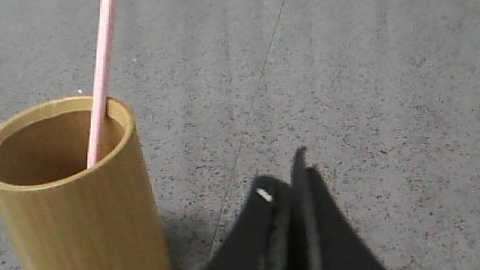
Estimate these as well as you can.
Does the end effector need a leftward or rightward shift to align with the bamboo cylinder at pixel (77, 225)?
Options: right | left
left
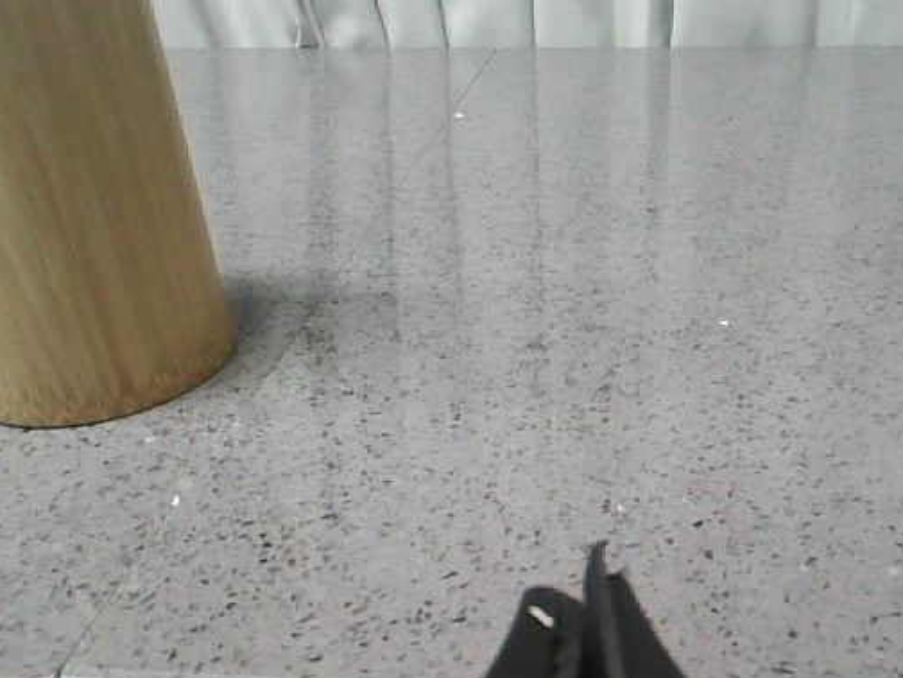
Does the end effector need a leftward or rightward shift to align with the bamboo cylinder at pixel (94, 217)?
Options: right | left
left
